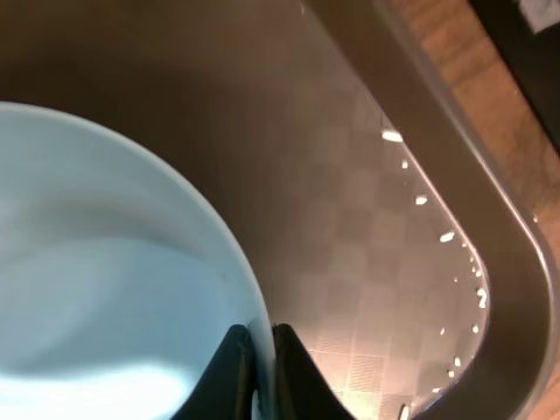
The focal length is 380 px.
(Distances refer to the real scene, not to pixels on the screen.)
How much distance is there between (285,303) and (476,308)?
0.067 meters

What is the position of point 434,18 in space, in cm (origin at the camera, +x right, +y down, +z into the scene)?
(5.0, -6.2, 12.5)

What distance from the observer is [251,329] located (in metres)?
0.091

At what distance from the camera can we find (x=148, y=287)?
0.355ft

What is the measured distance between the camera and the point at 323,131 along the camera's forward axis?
121mm

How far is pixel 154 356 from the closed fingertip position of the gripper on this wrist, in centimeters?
3.5

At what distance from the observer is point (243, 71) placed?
116mm

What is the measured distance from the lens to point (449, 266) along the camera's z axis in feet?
0.429

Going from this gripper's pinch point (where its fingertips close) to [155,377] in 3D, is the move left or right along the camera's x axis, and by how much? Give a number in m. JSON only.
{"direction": "left", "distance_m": 0.030}

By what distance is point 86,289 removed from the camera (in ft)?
0.348

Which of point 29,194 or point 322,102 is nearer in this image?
point 29,194

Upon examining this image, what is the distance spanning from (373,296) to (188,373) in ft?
0.208

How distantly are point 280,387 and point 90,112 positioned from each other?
3.68 inches

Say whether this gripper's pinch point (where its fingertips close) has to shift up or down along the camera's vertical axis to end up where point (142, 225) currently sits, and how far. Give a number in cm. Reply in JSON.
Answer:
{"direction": "up", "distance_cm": 2.9}

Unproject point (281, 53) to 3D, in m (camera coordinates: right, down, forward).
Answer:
(0.000, -0.049, 0.118)

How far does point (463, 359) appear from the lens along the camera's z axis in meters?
0.133

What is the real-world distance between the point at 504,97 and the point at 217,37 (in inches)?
3.80

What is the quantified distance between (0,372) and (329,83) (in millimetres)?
131

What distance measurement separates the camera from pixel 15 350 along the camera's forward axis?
0.339 ft

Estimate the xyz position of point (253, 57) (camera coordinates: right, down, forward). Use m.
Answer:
(-0.008, -0.047, 0.117)

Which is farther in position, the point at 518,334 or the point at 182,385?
the point at 518,334

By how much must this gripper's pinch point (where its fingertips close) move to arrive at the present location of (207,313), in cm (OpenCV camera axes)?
(-1.4, -0.4, 1.5)

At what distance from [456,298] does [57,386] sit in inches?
5.08

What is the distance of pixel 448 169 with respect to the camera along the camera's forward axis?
127 millimetres
